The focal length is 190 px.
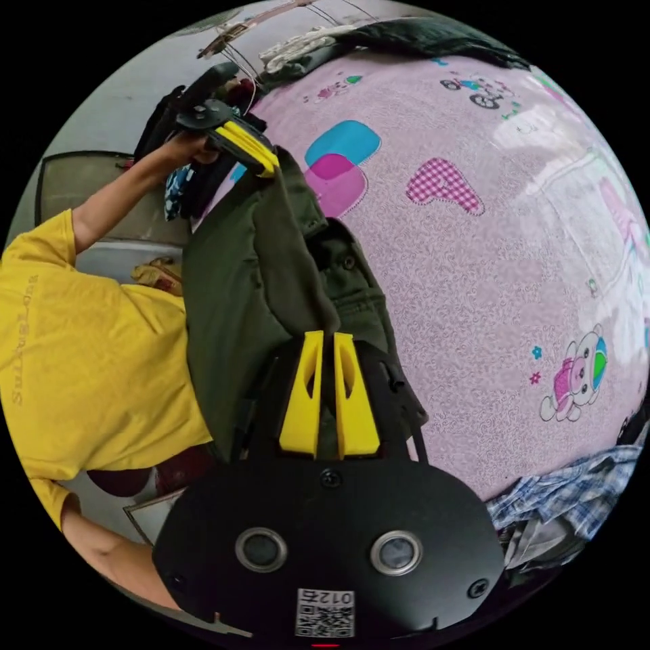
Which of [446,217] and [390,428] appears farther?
[446,217]

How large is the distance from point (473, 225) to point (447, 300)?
0.326 ft

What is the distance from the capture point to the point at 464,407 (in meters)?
0.184

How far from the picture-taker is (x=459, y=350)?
0.606ft

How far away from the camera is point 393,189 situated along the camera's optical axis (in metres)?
0.204

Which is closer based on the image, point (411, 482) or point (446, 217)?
point (411, 482)

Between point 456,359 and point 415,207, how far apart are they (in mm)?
192

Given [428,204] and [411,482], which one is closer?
[411,482]

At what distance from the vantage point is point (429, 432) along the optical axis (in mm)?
206

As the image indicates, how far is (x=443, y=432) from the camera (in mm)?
197

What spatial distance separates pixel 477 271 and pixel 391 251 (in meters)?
0.105

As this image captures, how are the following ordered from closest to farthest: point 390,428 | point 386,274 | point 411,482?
point 411,482 < point 390,428 < point 386,274

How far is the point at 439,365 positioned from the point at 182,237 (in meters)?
2.332

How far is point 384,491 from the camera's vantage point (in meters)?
0.040

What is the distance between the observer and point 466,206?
16.0 centimetres

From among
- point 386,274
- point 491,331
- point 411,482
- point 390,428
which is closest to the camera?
point 411,482

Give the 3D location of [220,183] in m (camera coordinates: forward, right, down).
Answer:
(0.416, -0.324, -0.449)

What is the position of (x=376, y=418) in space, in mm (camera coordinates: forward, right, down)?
(67, 19, 33)

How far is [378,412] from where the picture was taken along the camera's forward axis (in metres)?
0.069

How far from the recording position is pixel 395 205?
0.206 m

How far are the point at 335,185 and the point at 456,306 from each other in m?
0.249

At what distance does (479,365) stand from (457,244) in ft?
0.459

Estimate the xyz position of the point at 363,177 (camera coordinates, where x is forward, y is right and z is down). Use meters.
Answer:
(0.223, 0.053, -0.227)
